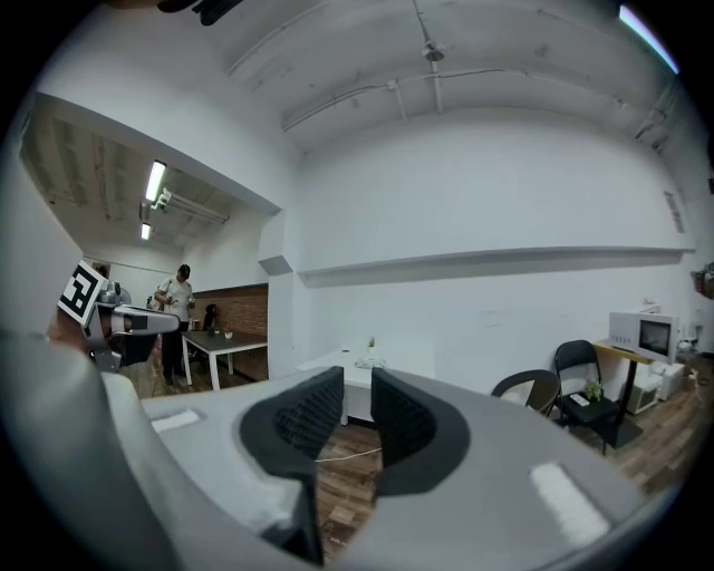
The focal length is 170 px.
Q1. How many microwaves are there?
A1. There is one microwave.

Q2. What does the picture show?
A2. A wide-angle view past a gripper's dark jaws shows a white-walled room with tables, chairs, a microwave and a person standing in the area on the left.

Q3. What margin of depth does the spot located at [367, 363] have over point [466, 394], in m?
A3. 0.92

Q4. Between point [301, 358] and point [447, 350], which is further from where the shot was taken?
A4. point [301, 358]

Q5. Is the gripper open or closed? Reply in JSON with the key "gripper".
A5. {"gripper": "open"}

